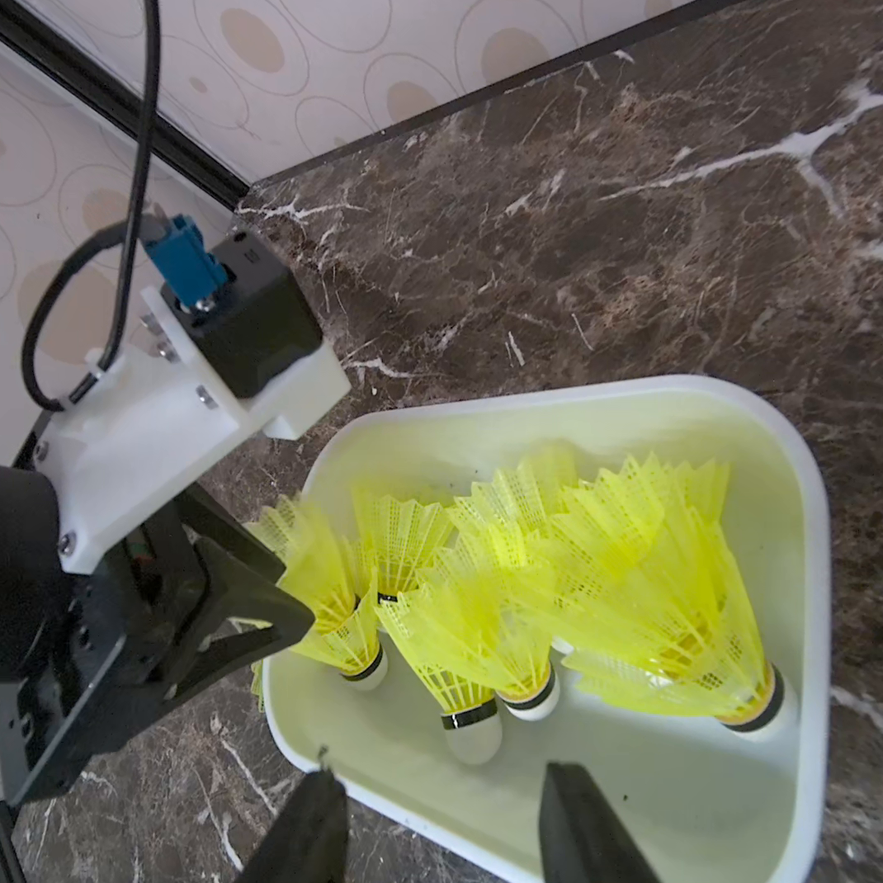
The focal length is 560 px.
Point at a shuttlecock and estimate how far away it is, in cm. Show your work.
Position in the image: (323, 578)
Opposite edges: (289, 500), (360, 689)
Size in pixels = √((360 - 289)² + (689 - 500)²) = 202 px
True size ≈ 10.4 cm
Depth = focal length × true size / size in pixels = 560 × 10.4 / 202 = 28.8 cm
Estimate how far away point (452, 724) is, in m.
0.252
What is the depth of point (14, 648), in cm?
14.6
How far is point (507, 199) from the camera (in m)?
0.370
